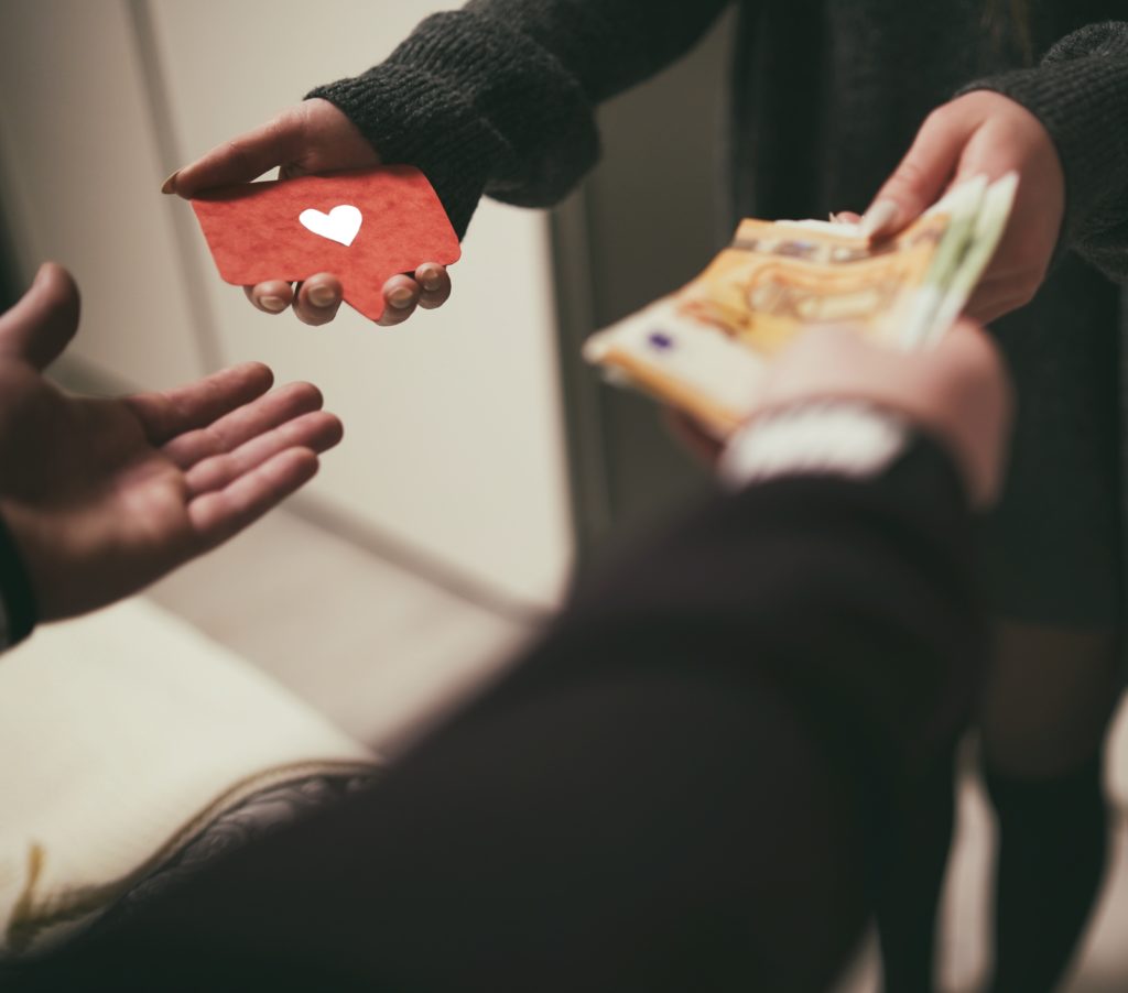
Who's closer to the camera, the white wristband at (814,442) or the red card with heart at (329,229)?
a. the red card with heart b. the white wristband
b. the white wristband
